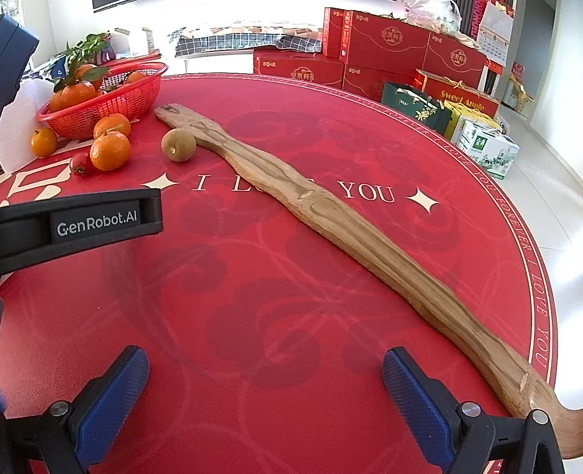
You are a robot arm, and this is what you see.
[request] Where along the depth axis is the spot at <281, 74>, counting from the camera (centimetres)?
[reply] I'd estimate 117.4 centimetres.
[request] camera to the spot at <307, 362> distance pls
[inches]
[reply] Depth: 4.3 inches.
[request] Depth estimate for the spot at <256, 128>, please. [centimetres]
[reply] The camera is 24.9 centimetres from the spot at <256, 128>.
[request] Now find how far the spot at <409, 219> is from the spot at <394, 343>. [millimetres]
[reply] ~90 millimetres
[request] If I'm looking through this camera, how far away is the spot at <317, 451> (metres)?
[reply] About 0.085 metres.
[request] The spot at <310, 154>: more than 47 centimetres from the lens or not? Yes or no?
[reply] no
